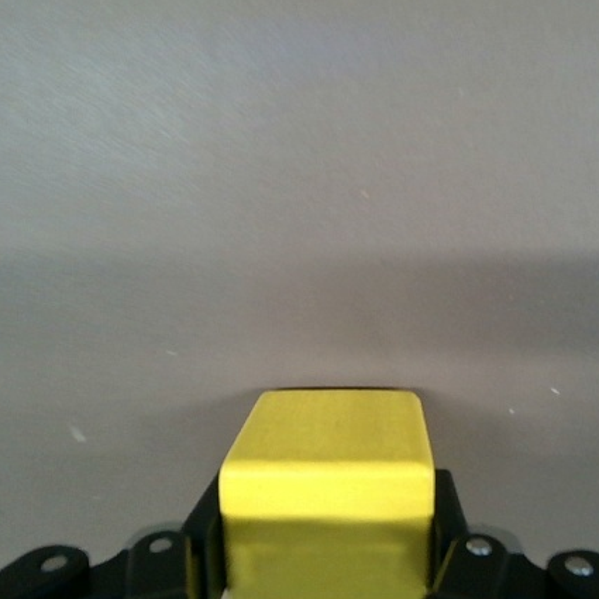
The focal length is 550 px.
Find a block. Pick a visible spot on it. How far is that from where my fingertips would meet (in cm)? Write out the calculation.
Where the fingertips would meet: at (338, 499), depth ≈ 16.4 cm
Block: at (326, 503), depth ≈ 12.8 cm
Forward = object depth − fingertip depth = 12.8 − 16.4 = -3.6 cm
Right of the fingertips ≈ 0.0 cm
Down from the fingertips ≈ -1.2 cm
Straight-line distance = √(forward² + right² + down²) = √((-3.6)² + 0.0² + (-1.2)²) = 3.8 cm
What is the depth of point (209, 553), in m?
0.126
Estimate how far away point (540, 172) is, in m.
0.163
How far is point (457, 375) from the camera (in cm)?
17.6
